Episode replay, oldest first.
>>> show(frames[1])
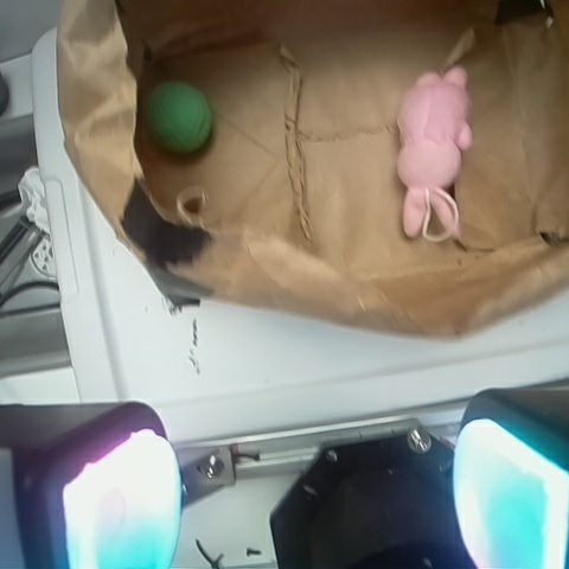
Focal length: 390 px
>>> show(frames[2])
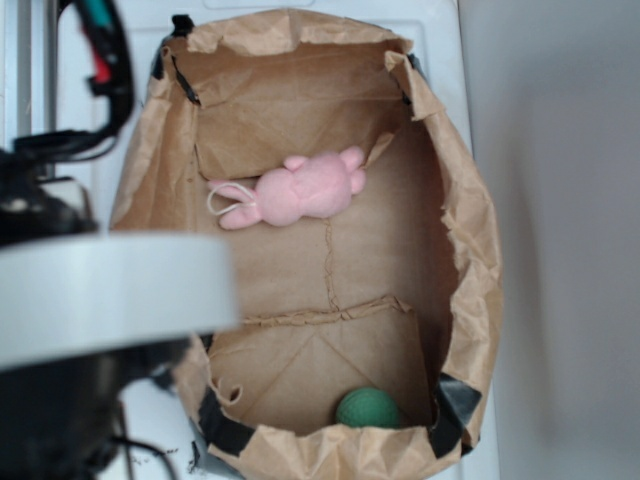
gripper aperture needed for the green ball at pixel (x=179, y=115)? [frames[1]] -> 4.1 centimeters
